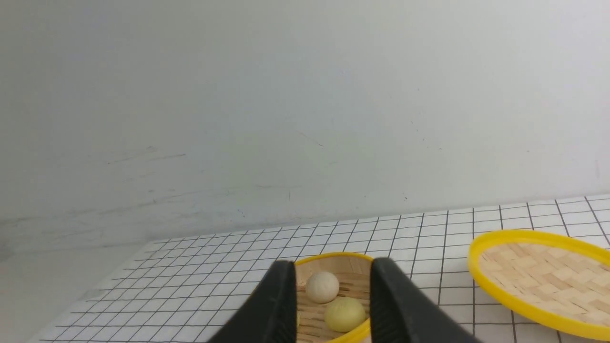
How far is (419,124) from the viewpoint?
828mm

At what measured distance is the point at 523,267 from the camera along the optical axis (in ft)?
1.943

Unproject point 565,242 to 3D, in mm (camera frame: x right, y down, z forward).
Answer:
(361, 90, 625)

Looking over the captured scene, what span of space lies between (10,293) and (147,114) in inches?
25.68

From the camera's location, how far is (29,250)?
1.446 metres

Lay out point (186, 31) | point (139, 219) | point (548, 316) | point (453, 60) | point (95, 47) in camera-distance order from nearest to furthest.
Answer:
point (548, 316), point (453, 60), point (186, 31), point (95, 47), point (139, 219)

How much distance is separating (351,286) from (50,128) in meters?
0.952

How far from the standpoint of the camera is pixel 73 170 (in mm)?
1206

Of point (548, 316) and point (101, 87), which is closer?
point (548, 316)

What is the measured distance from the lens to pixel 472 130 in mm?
800

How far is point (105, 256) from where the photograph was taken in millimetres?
1228

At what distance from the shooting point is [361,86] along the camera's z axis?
83.2 centimetres

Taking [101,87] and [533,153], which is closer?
[533,153]

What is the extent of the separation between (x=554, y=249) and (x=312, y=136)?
0.492 m

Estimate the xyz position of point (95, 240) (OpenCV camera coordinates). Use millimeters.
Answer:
(-657, 182, 1307)

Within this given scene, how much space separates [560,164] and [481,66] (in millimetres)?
228

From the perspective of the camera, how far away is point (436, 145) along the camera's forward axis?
2.740ft
